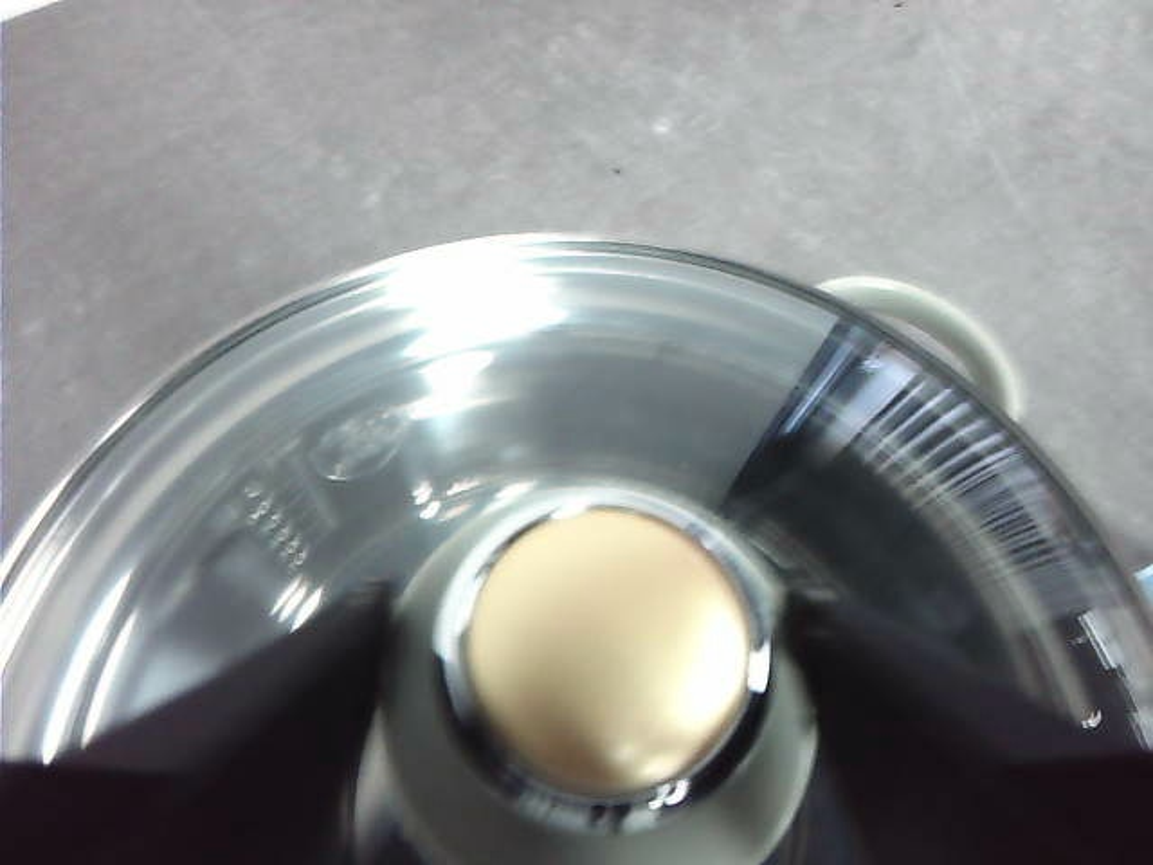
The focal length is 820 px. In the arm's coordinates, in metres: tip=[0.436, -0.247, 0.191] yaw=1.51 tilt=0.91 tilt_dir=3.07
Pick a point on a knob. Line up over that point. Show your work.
Knob: at (613, 651)
Going straight down, the gripper lands at: (589, 599)
Error right in the image: about 0.003 m
Error up in the image: about -0.013 m
Image right, in the arm's axes = (cos(yaw), sin(yaw)) = (cos(1.51), sin(1.51)) = (0.061, 0.998)
Image up, in the arm's axes = (-sin(yaw), cos(yaw)) = (-0.998, 0.061)
Move = error right * image right + error up * image up = 0.003 * (0.061, 0.998) + (-0.013) * (-0.998, 0.061) = (0.013, 0.002) m
New position = tip + move = (0.436, -0.247) + (0.013, 0.002) = (0.449, -0.245) m
Length of the move = sqrt(0.013^2 + 0.002^2) = 0.013 m
Lined up to begin with (within 0.02 m)? 0.013 < 0.02, so yes
